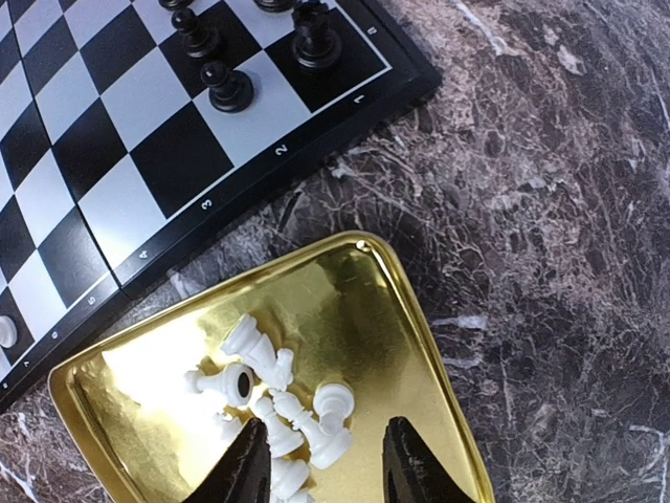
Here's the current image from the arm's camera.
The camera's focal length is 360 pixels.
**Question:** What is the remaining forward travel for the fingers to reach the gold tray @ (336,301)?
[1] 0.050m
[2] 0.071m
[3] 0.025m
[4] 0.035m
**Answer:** [1]

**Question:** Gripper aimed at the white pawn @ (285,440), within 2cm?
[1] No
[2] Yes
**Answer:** [1]

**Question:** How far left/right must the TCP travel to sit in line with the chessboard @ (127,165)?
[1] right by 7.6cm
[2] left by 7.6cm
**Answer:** [2]

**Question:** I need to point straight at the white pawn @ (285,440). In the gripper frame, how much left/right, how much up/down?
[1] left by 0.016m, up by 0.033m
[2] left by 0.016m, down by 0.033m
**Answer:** [2]

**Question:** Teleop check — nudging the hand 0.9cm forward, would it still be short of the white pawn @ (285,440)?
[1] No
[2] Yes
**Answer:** [2]

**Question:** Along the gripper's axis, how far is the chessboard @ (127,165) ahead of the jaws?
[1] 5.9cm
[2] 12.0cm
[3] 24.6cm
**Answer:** [1]

